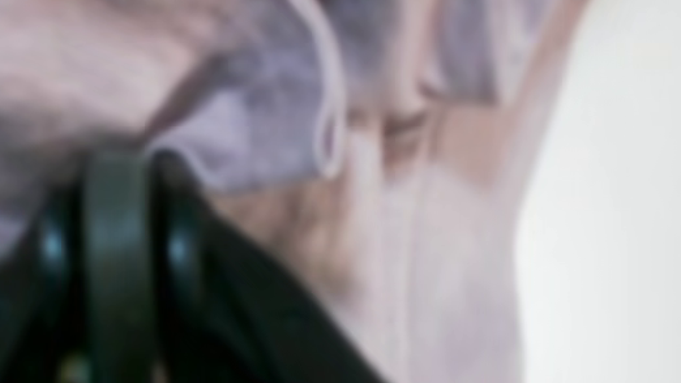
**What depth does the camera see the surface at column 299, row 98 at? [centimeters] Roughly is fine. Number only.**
12

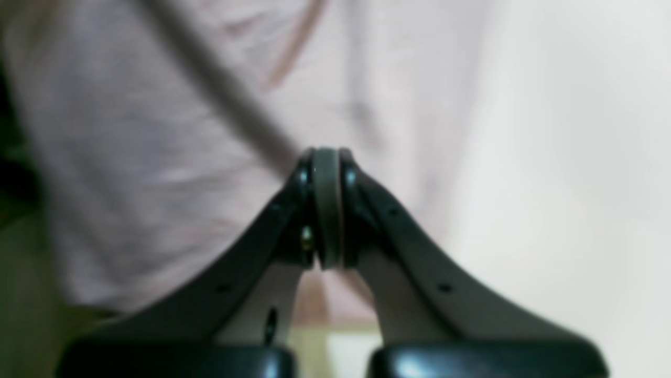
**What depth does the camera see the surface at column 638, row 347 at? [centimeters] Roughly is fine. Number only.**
19

